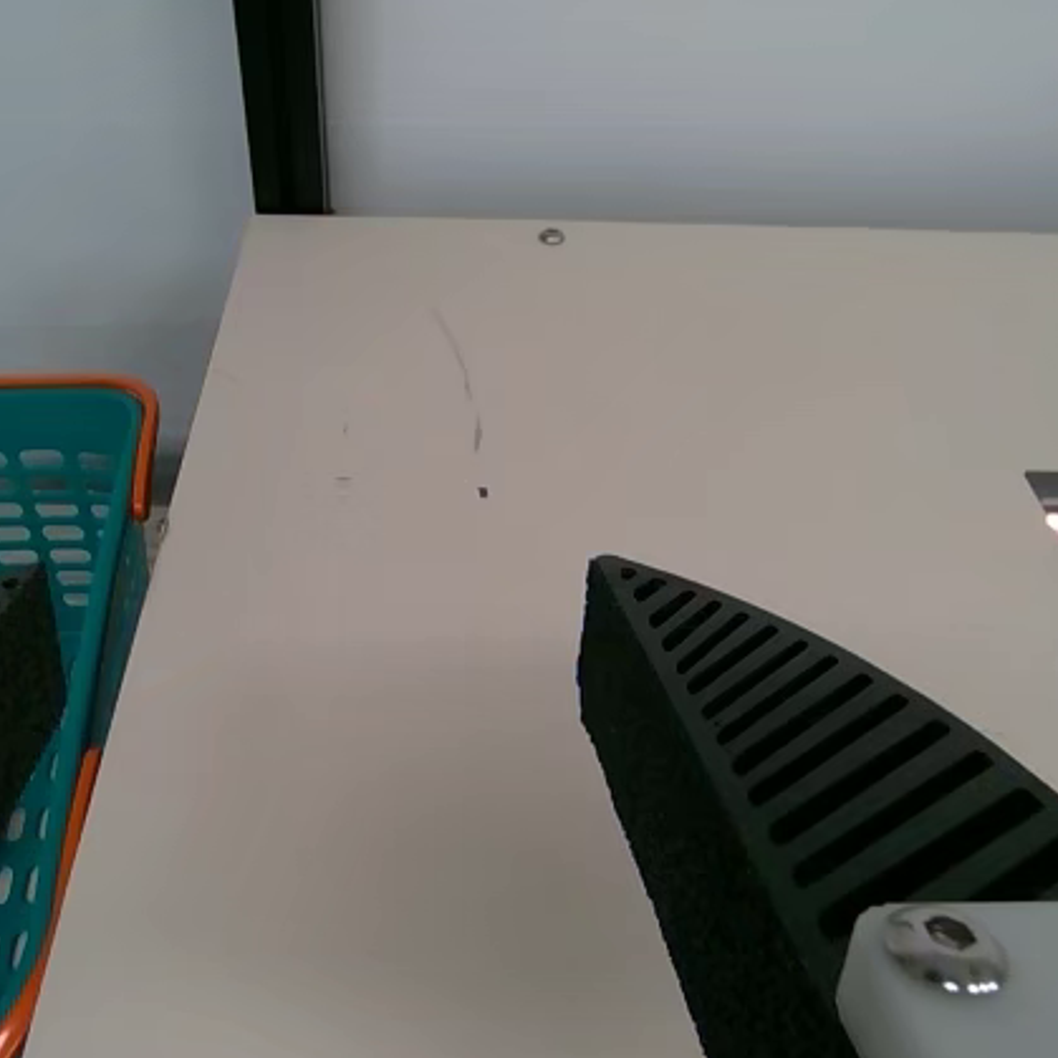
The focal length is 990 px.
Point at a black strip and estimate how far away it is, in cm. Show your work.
Location: (279, 34)
Edge pixels: (246, 101), (322, 97)
Size in the image = sqrt((322 - 246)**2 + (101 - 97)**2) = 76 px
Real size ~ 4.0 cm
Depth = focal length * real size / size in the image = 990 * 4.0 / 76 = 52.1 cm
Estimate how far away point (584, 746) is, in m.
0.330
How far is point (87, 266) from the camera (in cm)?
64.1
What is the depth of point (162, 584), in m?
0.378
